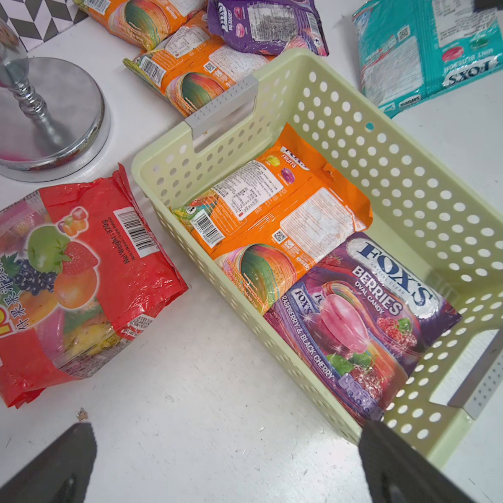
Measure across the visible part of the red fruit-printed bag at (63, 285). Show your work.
True size: about 14.9 cm
Edges: (18, 201), (105, 362)
Size in the image = sqrt((105 - 18)^2 + (362 - 201)^2) = 183 px
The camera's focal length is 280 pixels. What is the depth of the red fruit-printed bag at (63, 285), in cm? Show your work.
Depth = focal length * true size / size in the image = 280 * 14.9 / 183 = 22.8 cm
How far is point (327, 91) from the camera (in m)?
0.27
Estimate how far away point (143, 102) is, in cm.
35.4
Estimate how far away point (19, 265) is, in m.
0.23
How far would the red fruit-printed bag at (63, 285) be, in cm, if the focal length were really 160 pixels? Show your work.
Depth = focal length * true size / size in the image = 160 * 14.9 / 183 = 13.0 cm
